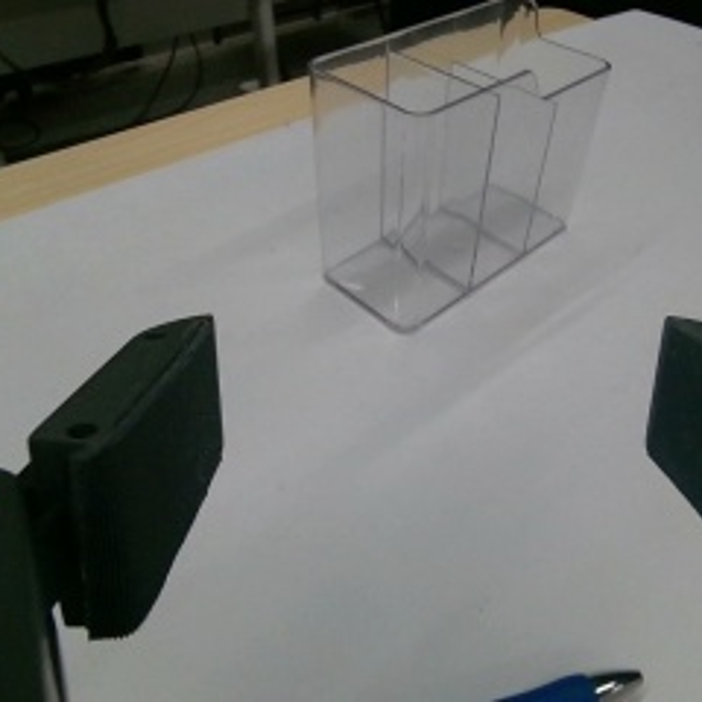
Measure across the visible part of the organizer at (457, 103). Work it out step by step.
Physical span ≈ 13.3 cm
Opposite edges: (319, 209), (594, 119)
Apparent span = √((594 - 319)² + (209 - 119)²) = 289 px
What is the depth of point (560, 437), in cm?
24.5
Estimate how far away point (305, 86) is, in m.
0.505
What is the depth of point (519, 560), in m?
0.210
